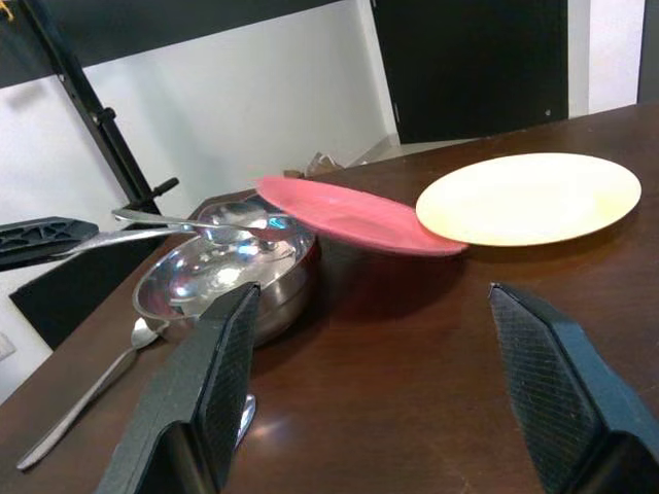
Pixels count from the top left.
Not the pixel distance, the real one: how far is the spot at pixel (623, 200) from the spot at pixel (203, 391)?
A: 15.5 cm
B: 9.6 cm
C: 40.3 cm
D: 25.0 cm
C: 40.3 cm
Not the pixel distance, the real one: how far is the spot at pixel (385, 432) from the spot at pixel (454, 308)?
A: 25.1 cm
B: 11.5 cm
B: 11.5 cm
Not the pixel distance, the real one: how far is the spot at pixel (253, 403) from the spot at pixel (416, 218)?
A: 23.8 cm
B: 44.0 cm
A: 23.8 cm
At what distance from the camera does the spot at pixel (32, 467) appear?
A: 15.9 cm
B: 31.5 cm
B: 31.5 cm
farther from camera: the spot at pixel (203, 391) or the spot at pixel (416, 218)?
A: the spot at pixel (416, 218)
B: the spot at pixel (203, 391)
A: the spot at pixel (416, 218)
